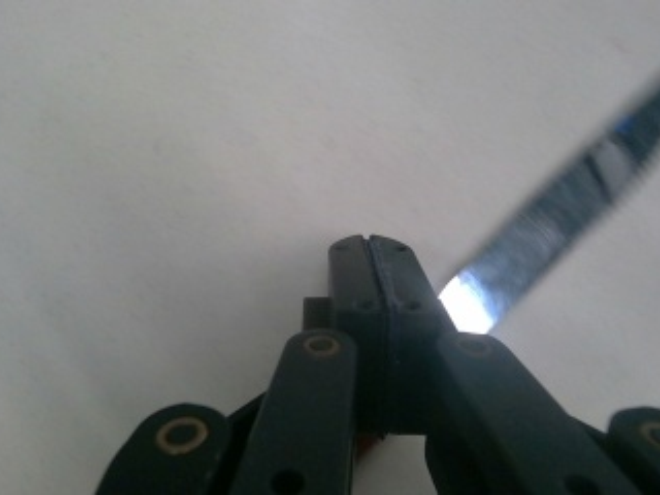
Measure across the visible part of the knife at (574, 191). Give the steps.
Physical size ≈ 1.5 cm
Edges: (557, 174), (599, 216)
Apparent size = √((599 − 557)² + (216 − 174)²) = 59 px
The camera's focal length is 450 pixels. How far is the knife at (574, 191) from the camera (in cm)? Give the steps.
Depth = focal length × physical size ÷ apparent size = 450 × 1.5 ÷ 59 = 11.4 cm
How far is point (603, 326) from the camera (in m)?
0.108
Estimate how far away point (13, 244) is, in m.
0.123
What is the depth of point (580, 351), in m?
0.107
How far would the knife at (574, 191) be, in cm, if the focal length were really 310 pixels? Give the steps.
Depth = focal length × physical size ÷ apparent size = 310 × 1.5 ÷ 59 = 7.9 cm
